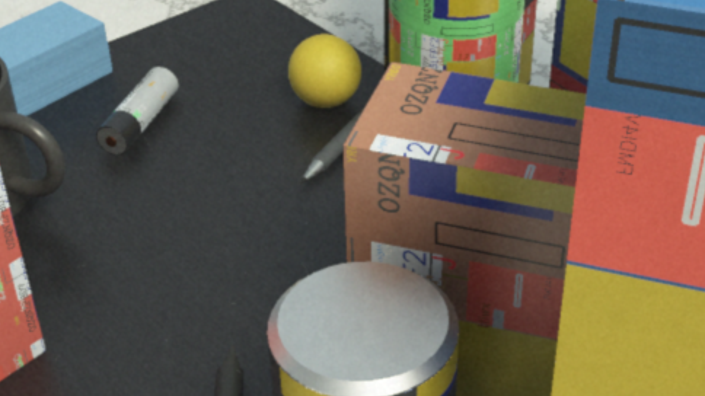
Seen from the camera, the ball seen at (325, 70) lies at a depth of 740 mm.
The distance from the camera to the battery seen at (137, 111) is 740 mm.
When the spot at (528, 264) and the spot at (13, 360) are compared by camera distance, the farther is the spot at (13, 360).
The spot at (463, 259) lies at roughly 497 mm from the camera.
